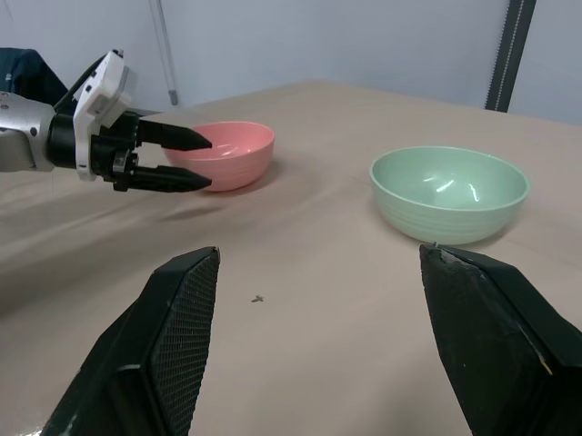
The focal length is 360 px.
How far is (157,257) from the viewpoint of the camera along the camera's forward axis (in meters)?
0.32

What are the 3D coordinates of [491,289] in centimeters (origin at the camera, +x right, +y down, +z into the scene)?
(3.9, 1.4, 6.8)

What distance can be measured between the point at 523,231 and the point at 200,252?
317 millimetres

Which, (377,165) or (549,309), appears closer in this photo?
(549,309)

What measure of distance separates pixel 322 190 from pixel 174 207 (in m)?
0.16

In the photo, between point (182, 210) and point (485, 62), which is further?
point (485, 62)

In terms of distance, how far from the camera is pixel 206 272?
0.296 feet

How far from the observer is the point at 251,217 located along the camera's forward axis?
366mm

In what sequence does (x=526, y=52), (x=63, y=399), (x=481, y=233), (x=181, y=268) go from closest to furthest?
(x=63, y=399) < (x=181, y=268) < (x=481, y=233) < (x=526, y=52)

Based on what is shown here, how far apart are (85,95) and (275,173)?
8.80 inches

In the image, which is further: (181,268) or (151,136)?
(151,136)

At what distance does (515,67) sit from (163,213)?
87.1 cm

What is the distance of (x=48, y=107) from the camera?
0.30 meters

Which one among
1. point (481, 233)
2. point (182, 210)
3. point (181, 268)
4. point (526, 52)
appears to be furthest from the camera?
point (526, 52)

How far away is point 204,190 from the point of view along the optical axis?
413 millimetres

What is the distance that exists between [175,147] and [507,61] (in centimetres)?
83.6

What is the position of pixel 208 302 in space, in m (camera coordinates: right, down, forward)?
(-0.020, 0.022, 0.092)

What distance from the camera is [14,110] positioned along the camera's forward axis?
0.916 feet

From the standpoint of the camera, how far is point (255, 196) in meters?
0.40

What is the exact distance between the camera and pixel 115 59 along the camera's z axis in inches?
10.72

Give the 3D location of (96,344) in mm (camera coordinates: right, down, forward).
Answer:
(-33, 22, 62)

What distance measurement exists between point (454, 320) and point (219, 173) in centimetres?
31.9

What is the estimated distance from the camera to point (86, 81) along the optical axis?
0.28 m
